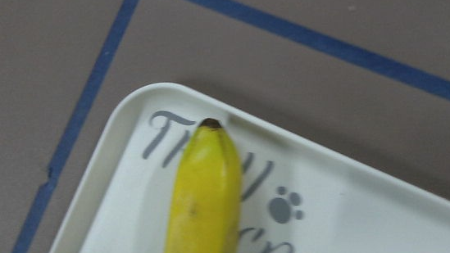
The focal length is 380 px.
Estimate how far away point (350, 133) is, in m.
0.206
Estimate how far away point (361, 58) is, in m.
0.209
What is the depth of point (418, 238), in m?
0.193
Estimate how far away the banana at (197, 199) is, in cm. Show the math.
True size ~ 3.3 cm
Edges: (172, 196), (239, 204)
Size in pixels = sqrt((239 - 172)**2 + (204 - 196)**2) = 67 px
Distance = focal length * true size / size in pixels = 380 * 3.3 / 67 = 18.7 cm
